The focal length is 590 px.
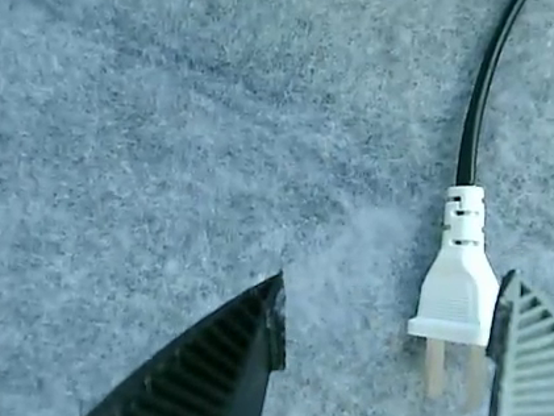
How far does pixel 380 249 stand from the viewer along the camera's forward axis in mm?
153

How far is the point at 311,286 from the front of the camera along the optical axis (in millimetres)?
154

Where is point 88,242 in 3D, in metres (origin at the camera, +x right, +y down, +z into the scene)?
(-0.049, 0.009, 0.158)

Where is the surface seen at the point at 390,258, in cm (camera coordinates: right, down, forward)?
(2.9, 1.3, 15.3)

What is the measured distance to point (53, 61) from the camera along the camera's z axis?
6.32 inches

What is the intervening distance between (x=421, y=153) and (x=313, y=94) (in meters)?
0.03

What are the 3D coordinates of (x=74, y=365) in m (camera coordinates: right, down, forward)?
(-0.052, 0.040, 0.158)

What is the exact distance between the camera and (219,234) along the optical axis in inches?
6.14

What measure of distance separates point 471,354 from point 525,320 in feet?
0.16

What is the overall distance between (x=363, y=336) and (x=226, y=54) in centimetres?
8.2

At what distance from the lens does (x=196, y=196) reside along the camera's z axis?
0.16 metres

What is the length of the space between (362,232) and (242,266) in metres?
0.03

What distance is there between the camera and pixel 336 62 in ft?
0.51

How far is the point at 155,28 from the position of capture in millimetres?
159

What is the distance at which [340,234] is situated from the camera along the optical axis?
15.4 cm

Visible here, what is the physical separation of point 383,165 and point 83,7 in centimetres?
8.9

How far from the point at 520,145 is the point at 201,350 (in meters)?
0.10

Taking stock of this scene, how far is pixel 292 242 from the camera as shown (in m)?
0.15
